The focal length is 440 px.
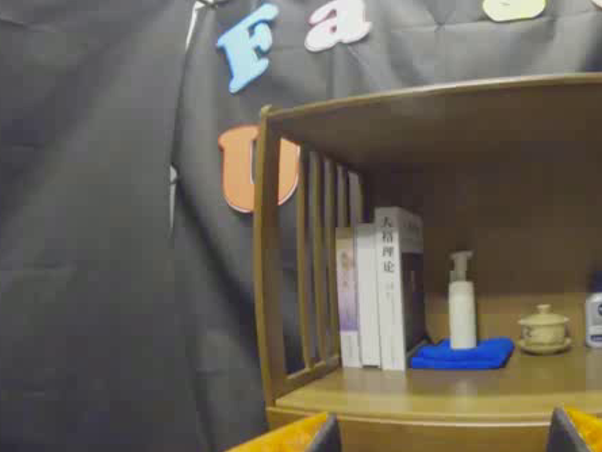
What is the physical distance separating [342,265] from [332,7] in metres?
1.135

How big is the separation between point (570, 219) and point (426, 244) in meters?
0.257

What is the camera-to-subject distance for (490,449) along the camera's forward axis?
336mm

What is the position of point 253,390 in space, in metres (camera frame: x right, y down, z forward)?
(-0.176, 0.560, 1.246)

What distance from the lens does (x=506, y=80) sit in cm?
38.8

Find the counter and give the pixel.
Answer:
(514, 385)

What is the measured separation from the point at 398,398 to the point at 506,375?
15.8 centimetres

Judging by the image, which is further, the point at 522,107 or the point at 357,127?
the point at 357,127

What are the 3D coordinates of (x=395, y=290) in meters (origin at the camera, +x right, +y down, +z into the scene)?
(0.133, 0.105, 0.605)

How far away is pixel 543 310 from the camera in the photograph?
59.2 cm

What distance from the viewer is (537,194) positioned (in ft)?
2.146

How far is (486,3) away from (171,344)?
59.62 inches

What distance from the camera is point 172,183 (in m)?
1.369

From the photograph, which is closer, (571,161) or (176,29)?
(571,161)

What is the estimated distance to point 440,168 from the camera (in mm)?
733

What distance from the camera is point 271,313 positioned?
486 millimetres

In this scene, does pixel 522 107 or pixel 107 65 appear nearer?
pixel 522 107

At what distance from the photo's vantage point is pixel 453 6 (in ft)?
3.710
